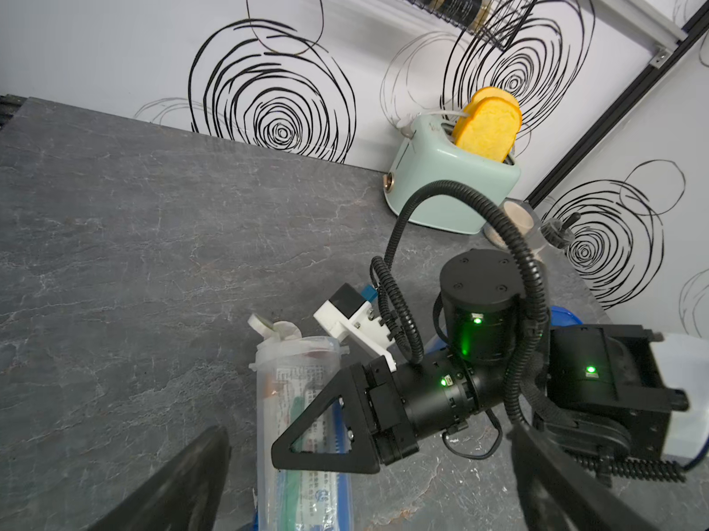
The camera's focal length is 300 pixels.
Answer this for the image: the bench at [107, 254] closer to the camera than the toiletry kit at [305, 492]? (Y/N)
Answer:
N
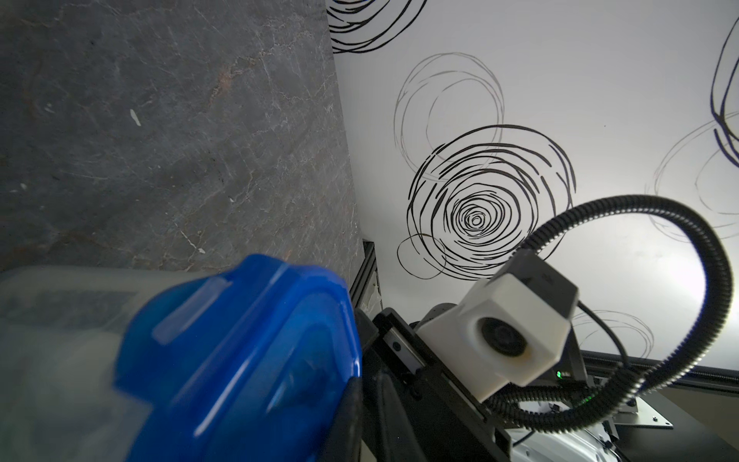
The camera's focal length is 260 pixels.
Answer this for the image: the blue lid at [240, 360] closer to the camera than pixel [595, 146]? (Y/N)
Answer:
Y
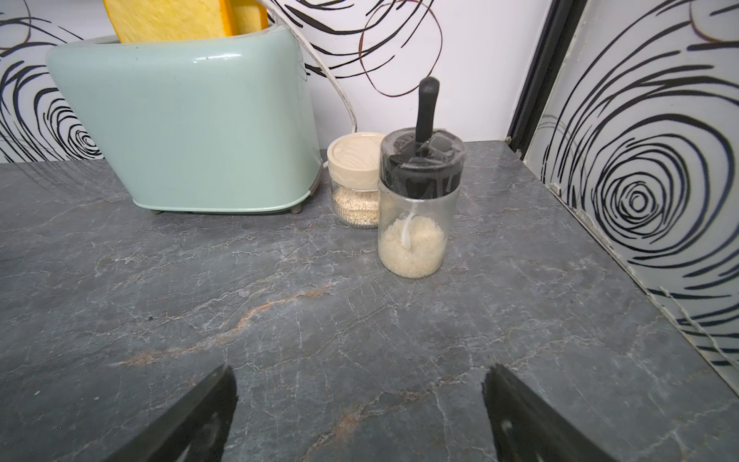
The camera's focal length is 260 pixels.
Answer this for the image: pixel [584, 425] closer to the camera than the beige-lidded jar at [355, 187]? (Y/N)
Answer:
Y
